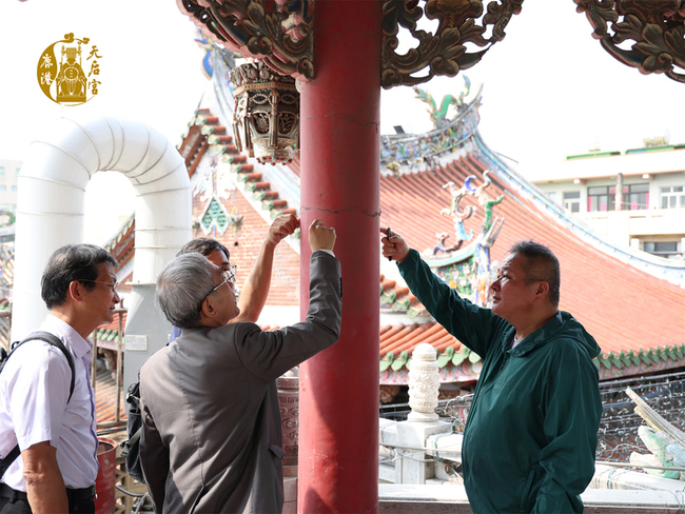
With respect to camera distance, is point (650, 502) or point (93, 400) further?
point (650, 502)

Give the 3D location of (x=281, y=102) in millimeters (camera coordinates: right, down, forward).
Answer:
(-240, -611, 2477)

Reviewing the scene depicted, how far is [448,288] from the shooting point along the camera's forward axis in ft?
7.49

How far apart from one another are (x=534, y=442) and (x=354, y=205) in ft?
3.13

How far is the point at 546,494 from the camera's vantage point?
159 cm

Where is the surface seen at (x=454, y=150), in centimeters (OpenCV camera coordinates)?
(181, -173, 1010)

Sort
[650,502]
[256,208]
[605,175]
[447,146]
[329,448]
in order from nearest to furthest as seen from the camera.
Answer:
[329,448]
[650,502]
[256,208]
[447,146]
[605,175]

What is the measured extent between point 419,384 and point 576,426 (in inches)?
121

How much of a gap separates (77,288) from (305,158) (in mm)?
881

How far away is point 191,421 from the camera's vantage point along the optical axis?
5.29ft

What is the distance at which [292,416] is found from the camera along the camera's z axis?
7.95 ft

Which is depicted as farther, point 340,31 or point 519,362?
point 340,31

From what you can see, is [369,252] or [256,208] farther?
[256,208]

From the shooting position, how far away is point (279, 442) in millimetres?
1768

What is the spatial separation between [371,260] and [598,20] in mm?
1183

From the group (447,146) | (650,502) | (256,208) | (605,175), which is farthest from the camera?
(605,175)

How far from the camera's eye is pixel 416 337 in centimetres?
599

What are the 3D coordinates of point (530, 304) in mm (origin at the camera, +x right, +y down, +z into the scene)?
(549, 140, 1825)

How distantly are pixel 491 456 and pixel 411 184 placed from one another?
790cm

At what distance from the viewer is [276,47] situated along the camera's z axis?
6.73 ft

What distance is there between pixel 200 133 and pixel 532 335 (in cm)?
716

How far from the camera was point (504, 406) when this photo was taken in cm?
175

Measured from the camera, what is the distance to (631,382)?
7066mm
